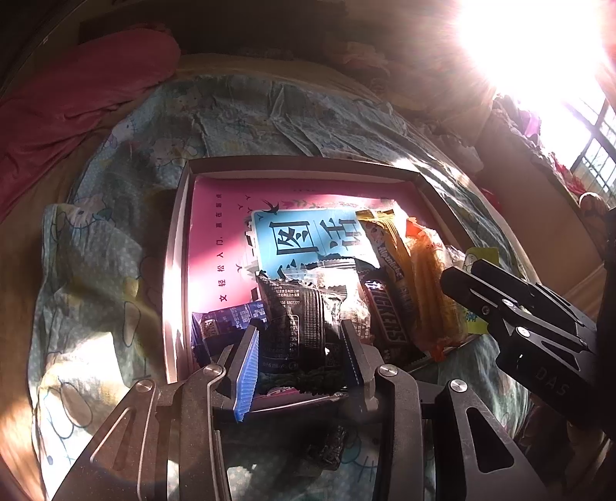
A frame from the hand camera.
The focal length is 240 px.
> From the camera, how far is the black packet at [297, 320]? In mm, please.
105 millimetres
> Is the point at [447, 155] less than 2000 millimetres out from the lens? Write 1 for yes and 0 for no.
1
> Kindly provide the distance between the point at [211, 389] and the black packet at [297, 320]. In mm, please.
50 millimetres
> Range to the point at [175, 165]? In mm, please.
234 millimetres
> Quick sanity check: the point at [412, 120] more than 700 millimetres out from the camera? Write 1 for yes and 0 for no.
1
